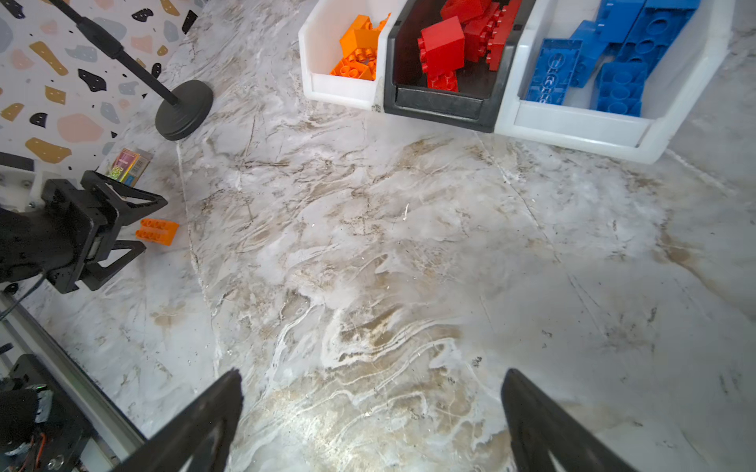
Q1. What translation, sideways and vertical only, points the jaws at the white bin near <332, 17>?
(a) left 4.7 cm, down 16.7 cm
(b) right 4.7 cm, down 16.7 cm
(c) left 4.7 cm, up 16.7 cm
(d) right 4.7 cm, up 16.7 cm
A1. (c) left 4.7 cm, up 16.7 cm

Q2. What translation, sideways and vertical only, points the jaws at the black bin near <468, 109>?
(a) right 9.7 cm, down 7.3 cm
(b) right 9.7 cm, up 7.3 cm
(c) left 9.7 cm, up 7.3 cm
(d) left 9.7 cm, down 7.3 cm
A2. (b) right 9.7 cm, up 7.3 cm

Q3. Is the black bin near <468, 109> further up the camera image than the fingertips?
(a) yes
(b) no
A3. (a) yes

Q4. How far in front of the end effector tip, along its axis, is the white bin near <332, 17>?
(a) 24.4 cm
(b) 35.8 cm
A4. (b) 35.8 cm

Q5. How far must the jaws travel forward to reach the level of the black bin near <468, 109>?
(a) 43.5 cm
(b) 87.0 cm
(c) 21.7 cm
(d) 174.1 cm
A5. (c) 21.7 cm

